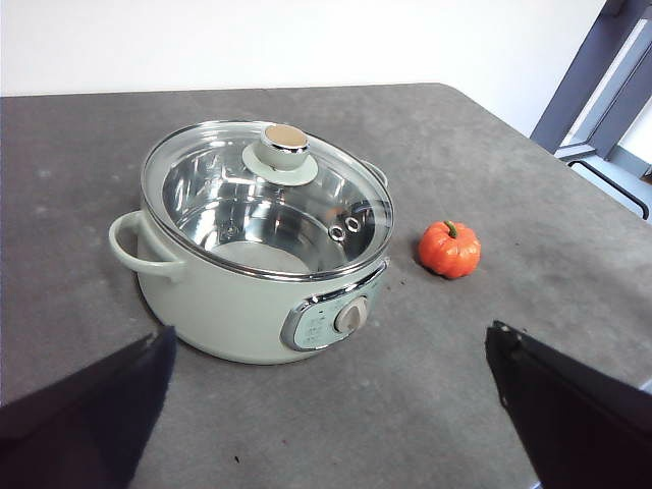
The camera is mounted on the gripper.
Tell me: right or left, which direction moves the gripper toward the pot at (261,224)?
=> left
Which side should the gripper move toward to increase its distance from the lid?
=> right
